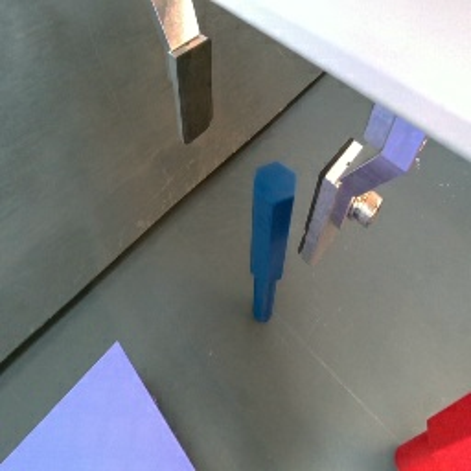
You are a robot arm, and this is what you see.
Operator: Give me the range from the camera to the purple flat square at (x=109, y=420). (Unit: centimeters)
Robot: 13.5 cm
